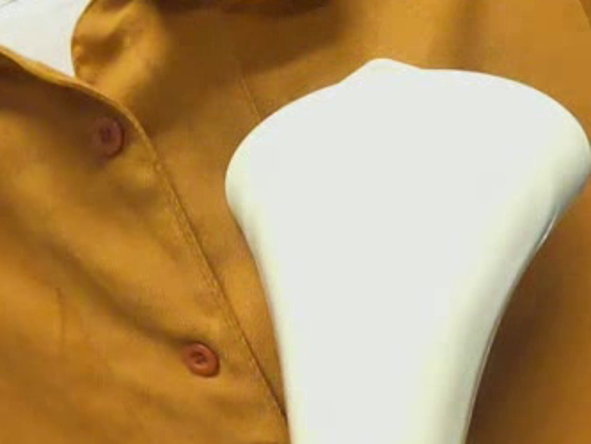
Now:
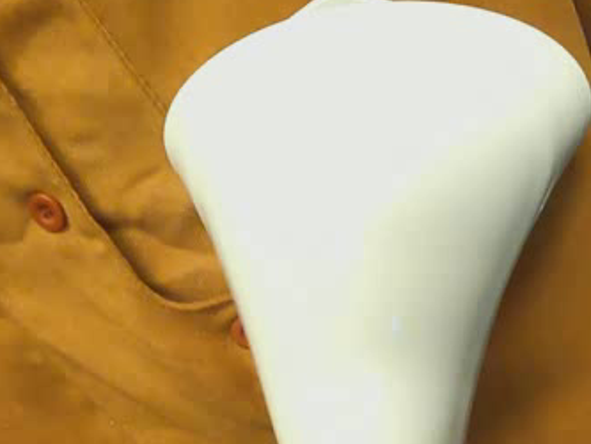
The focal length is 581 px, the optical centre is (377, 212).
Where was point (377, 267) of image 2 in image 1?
out of view
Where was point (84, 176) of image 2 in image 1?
out of view
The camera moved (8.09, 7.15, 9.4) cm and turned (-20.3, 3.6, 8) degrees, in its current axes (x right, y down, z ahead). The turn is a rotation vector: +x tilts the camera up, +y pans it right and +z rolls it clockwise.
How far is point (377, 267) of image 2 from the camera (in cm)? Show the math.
In image 1: out of view, so can't triangulate
Depth ≈ 12.2 cm
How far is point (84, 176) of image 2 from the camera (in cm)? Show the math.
In image 1: out of view, so can't triangulate
Depth ≈ 16.3 cm
